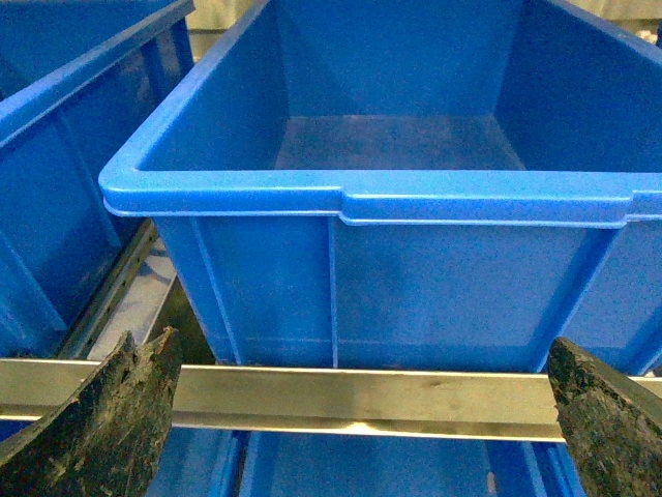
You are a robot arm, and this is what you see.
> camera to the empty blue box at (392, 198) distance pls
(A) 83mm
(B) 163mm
B
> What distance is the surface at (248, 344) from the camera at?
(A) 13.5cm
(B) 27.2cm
B
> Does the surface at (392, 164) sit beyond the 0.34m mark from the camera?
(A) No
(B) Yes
B
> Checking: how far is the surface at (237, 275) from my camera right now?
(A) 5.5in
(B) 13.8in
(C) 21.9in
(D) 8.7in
D
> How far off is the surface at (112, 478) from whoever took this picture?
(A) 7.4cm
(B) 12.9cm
A
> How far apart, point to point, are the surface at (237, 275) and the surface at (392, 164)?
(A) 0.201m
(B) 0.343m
B
